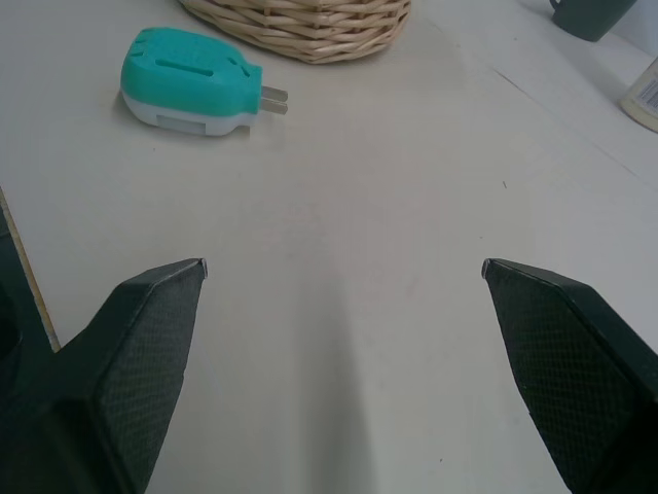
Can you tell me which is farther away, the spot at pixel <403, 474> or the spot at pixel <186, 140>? The spot at pixel <186, 140>.
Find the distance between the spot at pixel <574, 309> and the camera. 6.9 cm.
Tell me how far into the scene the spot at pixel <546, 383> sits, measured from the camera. 7.5 cm.
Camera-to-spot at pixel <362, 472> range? 13.6 cm.
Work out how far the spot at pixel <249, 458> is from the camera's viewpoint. 12.8 cm.
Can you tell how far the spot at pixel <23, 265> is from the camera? 14.8 cm.
